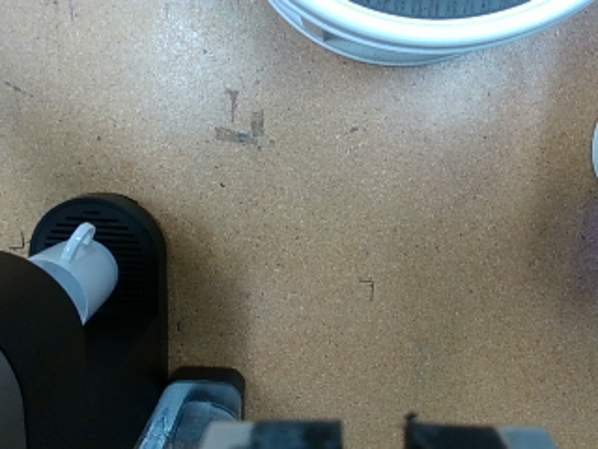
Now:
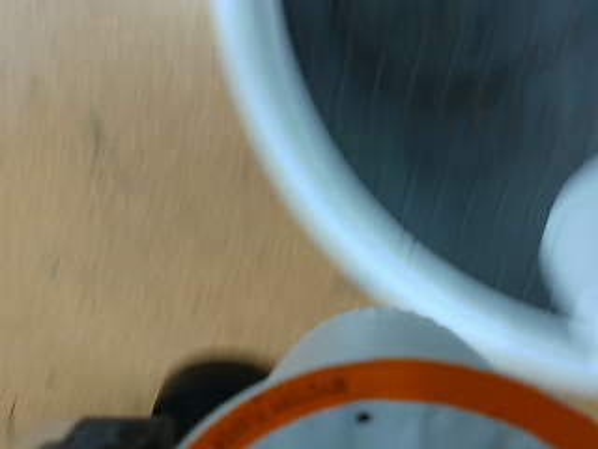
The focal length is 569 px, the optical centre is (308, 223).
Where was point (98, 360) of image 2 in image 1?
[6, 176]
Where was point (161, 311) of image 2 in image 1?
[73, 132]
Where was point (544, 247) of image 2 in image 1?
out of view
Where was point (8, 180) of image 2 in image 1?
out of view
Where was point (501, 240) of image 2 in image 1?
out of view
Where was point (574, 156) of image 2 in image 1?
out of view
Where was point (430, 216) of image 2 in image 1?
out of view
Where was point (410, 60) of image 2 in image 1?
out of view
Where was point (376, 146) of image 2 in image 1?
out of view
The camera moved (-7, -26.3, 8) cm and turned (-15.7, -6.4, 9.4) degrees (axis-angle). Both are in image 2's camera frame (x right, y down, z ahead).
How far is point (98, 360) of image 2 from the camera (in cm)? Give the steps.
Same point in image 1: (6, 176)
Lens distortion: small
Corrected for the turn = (6, 176) rotated by (15.7, 6.4, -9.4) degrees = (55, 65)
Parallax in y = 65 - 360 = -295 px
Pixels from centre = 65 - 223 = -158 px
Depth = (focal length * move down - pixels from centre * move ahead) / parallax = (569 * (-26.3) - (-158) * 8) / (-295) = (-14964.7 - (-1264)) / (-295) = -13700.7 / (-295) = 46.4 cm
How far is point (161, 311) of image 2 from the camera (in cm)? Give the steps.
Same point in image 1: (73, 132)
Lens distortion: small
Corrected for the turn = (73, 132) rotated by (15.7, 6.4, -9.4) degrees = (105, 6)
Parallax in y = 6 - 311 = -305 px
Pixels from centre = 6 - 223 = -217 px
Depth = (focal length * move down - pixels from centre * move ahead) / parallax = (569 * (-26.3) - (-217) * 8) / (-305) = (-14964.7 - (-1736)) / (-305) = -13228.7 / (-305) = 43.4 cm
